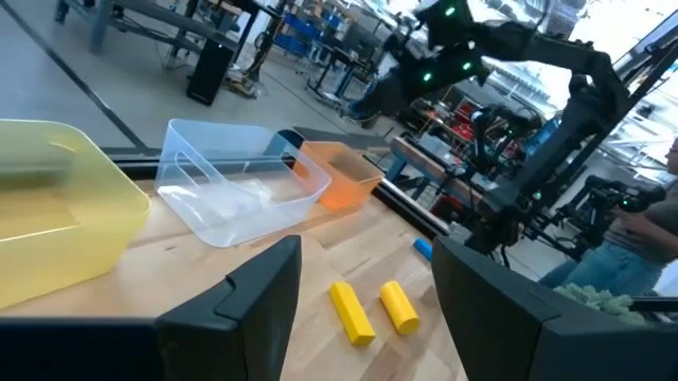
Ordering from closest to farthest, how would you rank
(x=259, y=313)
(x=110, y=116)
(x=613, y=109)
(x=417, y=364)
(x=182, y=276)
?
(x=259, y=313) → (x=182, y=276) → (x=417, y=364) → (x=613, y=109) → (x=110, y=116)

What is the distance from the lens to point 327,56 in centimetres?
478.8

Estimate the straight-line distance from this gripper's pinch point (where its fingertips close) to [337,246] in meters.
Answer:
0.407

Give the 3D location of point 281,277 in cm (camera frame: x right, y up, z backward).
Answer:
(-1.4, -2.0, -8.1)

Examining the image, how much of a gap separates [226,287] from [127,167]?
1.232 feet

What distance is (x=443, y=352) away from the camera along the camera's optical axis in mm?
427

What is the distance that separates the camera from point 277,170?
0.609 meters

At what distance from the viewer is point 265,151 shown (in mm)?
557

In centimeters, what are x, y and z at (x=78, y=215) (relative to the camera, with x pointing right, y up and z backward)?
(-23.1, -1.9, -29.9)

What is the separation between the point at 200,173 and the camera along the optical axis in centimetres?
35.1

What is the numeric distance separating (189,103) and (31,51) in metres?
1.076

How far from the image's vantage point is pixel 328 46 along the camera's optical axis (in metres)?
4.334

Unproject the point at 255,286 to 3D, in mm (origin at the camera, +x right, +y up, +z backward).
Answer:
(-18, -19, -71)

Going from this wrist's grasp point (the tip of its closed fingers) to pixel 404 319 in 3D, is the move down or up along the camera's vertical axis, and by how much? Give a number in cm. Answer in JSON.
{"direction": "down", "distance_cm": 12.9}

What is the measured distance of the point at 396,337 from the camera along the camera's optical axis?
40.6 cm

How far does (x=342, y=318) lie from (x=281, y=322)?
311 mm

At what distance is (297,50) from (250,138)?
14.904 feet

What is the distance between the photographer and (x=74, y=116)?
2004mm

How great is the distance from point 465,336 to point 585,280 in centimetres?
182.8

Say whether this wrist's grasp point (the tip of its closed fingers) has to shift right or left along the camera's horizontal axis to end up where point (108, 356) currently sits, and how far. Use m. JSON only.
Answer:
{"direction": "left", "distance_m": 0.034}

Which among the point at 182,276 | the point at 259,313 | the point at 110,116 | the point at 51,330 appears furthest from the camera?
the point at 110,116

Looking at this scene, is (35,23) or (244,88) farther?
(244,88)

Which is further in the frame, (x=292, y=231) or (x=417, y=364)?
(x=292, y=231)

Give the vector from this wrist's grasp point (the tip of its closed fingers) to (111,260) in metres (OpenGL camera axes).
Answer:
(-0.190, -0.033, -0.156)

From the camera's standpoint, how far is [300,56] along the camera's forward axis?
4819 millimetres

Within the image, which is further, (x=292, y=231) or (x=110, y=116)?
(x=110, y=116)
